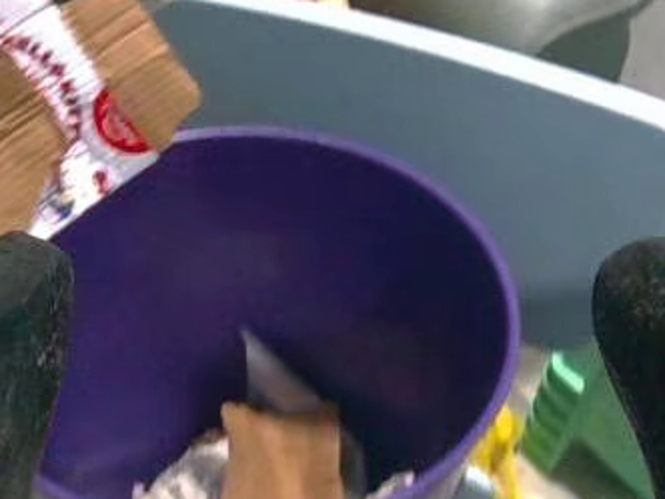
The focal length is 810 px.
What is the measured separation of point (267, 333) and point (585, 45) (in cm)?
45.7

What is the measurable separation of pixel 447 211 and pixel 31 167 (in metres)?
0.235

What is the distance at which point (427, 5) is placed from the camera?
865 mm

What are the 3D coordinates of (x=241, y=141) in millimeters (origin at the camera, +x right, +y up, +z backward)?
(-60, 70, -519)

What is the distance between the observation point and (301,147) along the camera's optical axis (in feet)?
1.704

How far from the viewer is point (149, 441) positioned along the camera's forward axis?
62.6 centimetres

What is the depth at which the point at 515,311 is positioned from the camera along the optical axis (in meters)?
0.408

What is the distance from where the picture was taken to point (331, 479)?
1.941ft

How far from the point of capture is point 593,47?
2.733 ft

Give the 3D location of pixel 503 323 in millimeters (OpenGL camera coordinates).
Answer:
(85, -37, -413)

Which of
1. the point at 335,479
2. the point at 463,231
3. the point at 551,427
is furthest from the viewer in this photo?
the point at 551,427

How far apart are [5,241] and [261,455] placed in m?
0.525

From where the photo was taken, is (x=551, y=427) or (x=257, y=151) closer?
(x=257, y=151)

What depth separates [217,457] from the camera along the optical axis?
0.600 m

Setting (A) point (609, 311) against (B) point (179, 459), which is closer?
(A) point (609, 311)

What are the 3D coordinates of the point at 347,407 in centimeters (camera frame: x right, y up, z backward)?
(0.9, -12.0, -61.8)

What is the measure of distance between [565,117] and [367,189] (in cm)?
12.7

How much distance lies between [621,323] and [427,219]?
0.392m

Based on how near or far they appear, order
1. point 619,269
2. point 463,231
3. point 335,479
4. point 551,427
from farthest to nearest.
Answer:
point 551,427 > point 335,479 > point 463,231 > point 619,269

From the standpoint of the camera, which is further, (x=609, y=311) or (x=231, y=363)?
(x=231, y=363)

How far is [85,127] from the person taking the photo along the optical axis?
35.9cm

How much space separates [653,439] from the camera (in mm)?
91
